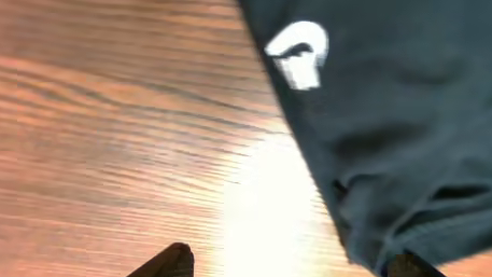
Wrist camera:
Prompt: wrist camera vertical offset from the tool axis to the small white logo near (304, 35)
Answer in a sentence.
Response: In the end effector frame, the vertical misalignment between the approach axis and the small white logo near (304, 35) is 2 inches up.

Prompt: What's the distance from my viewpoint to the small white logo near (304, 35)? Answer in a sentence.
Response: Looking through the camera, the small white logo near (304, 35) is about 6 inches away.

